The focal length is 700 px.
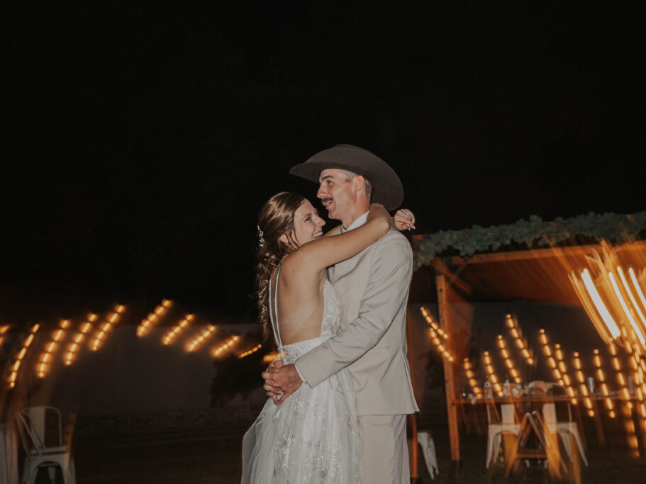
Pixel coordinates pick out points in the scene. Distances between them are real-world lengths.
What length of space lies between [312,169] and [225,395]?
11784mm

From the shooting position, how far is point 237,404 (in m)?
14.4

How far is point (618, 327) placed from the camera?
8837 mm

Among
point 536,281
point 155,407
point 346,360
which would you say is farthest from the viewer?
point 155,407

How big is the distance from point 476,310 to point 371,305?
14.3 meters

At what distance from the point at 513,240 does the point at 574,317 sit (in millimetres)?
9652

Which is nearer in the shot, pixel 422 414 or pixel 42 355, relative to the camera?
pixel 42 355

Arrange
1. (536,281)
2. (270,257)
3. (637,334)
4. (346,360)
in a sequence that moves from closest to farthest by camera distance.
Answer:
(346,360) → (270,257) → (637,334) → (536,281)

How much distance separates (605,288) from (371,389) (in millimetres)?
6306

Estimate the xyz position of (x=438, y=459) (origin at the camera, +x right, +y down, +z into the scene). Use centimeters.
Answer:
(156, 293, 943)

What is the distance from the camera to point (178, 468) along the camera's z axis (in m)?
9.44

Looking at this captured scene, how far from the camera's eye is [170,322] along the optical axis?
572 inches

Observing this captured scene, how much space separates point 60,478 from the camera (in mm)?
8963

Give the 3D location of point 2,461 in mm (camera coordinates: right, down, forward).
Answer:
(-2919, 2003, 6440)

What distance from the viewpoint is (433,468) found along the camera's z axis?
8.03 metres

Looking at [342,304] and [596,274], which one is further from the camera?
[596,274]

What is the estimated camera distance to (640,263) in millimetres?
9259

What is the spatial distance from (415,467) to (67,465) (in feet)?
11.8

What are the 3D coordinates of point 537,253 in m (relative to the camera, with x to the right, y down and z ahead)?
(2.50, 0.13, 8.11)

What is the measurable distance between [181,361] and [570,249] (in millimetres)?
8777

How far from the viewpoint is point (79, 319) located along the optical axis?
14.3 meters

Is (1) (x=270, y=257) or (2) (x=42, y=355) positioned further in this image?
(2) (x=42, y=355)

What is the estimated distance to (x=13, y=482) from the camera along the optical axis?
259 inches
